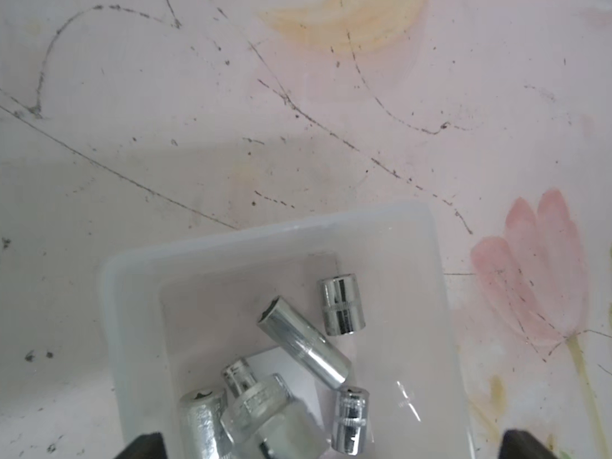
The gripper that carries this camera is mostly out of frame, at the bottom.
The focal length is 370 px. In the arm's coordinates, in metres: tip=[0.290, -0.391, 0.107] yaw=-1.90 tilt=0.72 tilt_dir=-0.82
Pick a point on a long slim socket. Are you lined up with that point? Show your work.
Long slim socket: pixel (281, 322)
Spot straight below the gripper: (267, 392)
Gap right in the picture ≈ 0.006 m
Gap up in the picture ≈ 0.028 m
Picture right, in the arm's axes = (cos(yaw), sin(yaw)) = (cos(-1.90), sin(-1.90)) = (-0.323, -0.946)
Picture up, in the arm's axes = (-sin(yaw), cos(yaw)) = (0.946, -0.323)
Move = gap right × picture right + gap up × picture up = 0.006 × (-0.323, -0.946) + 0.028 × (0.946, -0.323) = (0.025, -0.015) m
Target = tip + move = (0.290, -0.391) + (0.025, -0.015) = (0.315, -0.406) m
Length of the move = √(0.025² + (-0.015)²) = 0.029 m
Lined up (within 0.02 m)? 0.029 ≥ 0.02, so no
